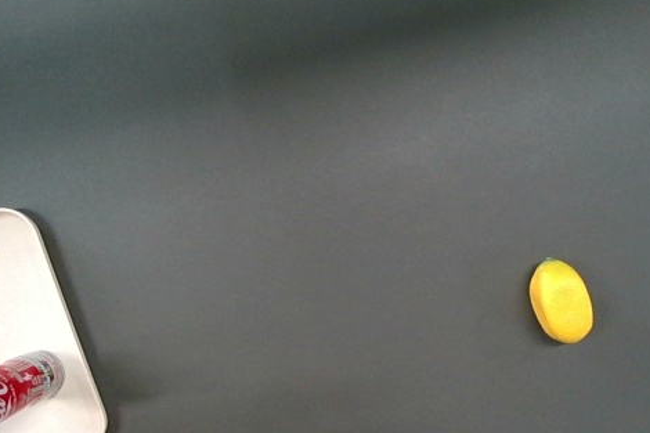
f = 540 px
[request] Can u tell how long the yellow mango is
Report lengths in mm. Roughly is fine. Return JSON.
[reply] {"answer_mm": 82}
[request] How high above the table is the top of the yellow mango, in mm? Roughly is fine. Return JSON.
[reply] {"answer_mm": 42}
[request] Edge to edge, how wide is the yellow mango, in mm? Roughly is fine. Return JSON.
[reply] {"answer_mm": 52}
